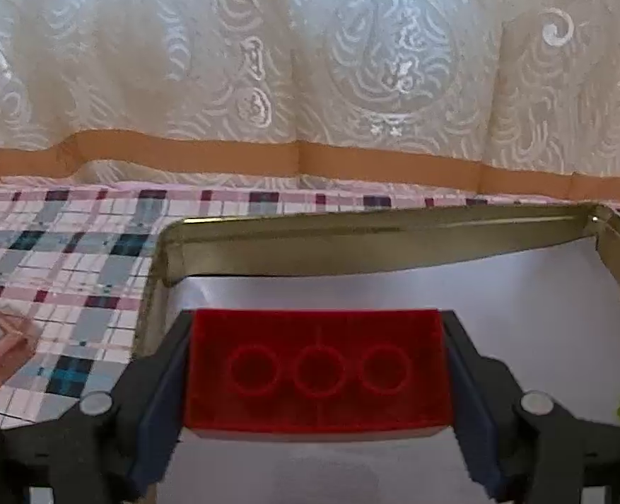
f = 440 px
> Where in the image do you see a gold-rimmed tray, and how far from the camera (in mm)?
(372, 225), 238mm
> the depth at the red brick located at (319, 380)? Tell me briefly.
Estimated at 102mm.
